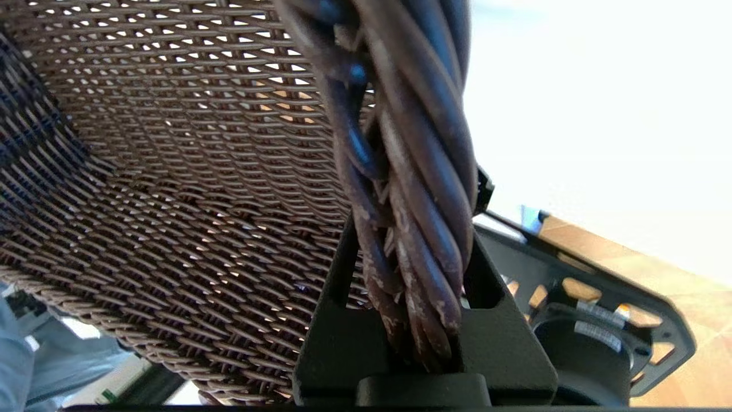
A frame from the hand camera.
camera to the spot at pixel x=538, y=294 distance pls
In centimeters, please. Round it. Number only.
34
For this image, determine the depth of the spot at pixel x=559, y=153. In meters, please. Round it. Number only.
0.28
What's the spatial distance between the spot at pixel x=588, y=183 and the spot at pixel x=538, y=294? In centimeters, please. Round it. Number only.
12
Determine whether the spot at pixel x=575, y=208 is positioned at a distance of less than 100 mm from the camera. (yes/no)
no
